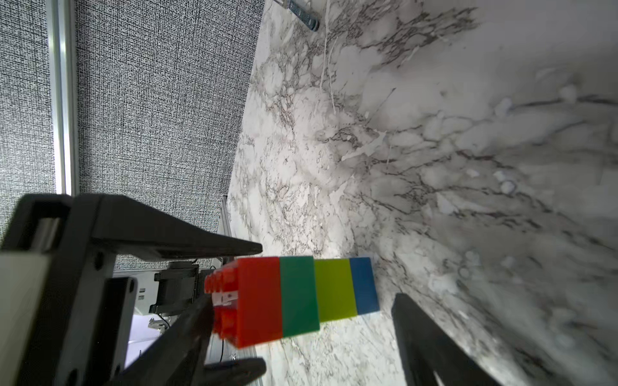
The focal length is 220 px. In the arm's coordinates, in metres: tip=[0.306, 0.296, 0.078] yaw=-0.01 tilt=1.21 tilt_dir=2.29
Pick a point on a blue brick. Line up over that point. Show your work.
Blue brick: pixel (365, 294)
Going straight down, the gripper lands at: (406, 299)
Error right in the picture: about -0.020 m
Error up in the picture: about 0.001 m
Picture right, in the arm's axes = (cos(yaw), sin(yaw)) = (cos(-0.01), sin(-0.01)) = (1.000, -0.010)
Picture up, in the arm's axes = (-sin(yaw), cos(yaw)) = (0.010, 1.000)
Move = error right * picture right + error up * picture up = -0.020 * (1.000, -0.010) + 0.001 * (0.010, 1.000) = (-0.020, 0.001) m
Target = tip + move = (0.306, 0.296) + (-0.020, 0.001) = (0.286, 0.297) m
Length of the move = sqrt((-0.020)^2 + 0.001^2) = 0.02002 m
Lined up before the move (within 0.02 m)? 0.02002 >= 0.02, so no
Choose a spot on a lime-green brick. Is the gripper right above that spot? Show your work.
Lime-green brick: pixel (333, 272)
Going straight down, the gripper lands at: (406, 299)
Error right in the picture: about -0.021 m
Error up in the picture: about 0.013 m
Picture right, in the arm's axes = (cos(yaw), sin(yaw)) = (cos(-0.01), sin(-0.01)) = (1.000, -0.010)
Picture up, in the arm's axes = (-sin(yaw), cos(yaw)) = (0.010, 1.000)
Move = error right * picture right + error up * picture up = -0.021 * (1.000, -0.010) + 0.013 * (0.010, 1.000) = (-0.021, 0.013) m
Target = tip + move = (0.306, 0.296) + (-0.021, 0.013) = (0.285, 0.309) m
Length of the move = sqrt((-0.021)^2 + 0.013^2) = 0.025 m
Lined up (within 0.02 m)? 0.025 >= 0.02, so no
